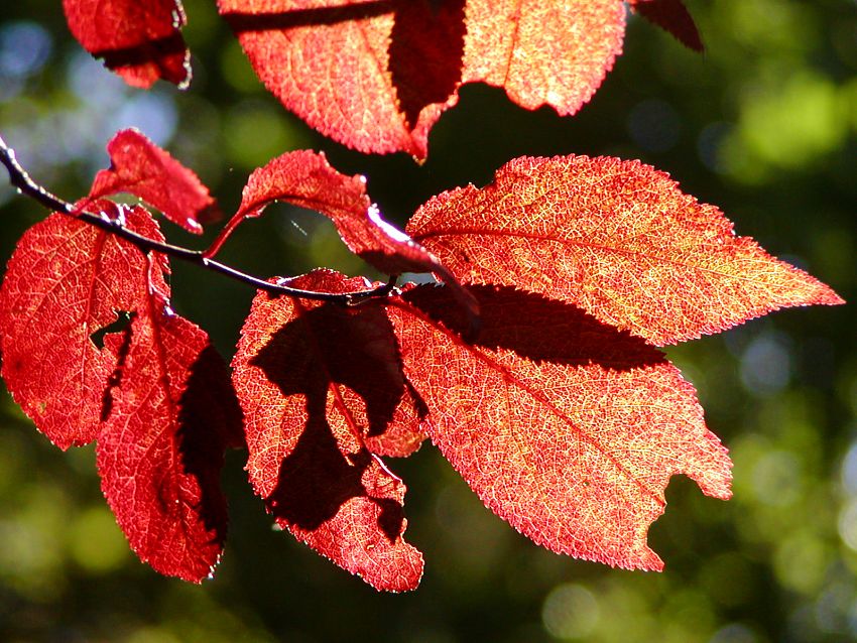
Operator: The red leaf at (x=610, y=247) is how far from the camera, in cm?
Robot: Approx. 19.5 cm.
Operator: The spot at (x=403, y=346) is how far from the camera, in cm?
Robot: Approx. 19.7 cm.
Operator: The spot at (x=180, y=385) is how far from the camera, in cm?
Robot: Approx. 20.1 cm.
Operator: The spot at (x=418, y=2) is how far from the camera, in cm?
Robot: Approx. 18.5 cm.
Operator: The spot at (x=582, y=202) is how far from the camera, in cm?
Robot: Approx. 19.5 cm.
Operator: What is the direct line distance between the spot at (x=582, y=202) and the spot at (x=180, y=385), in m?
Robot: Approx. 0.064 m.
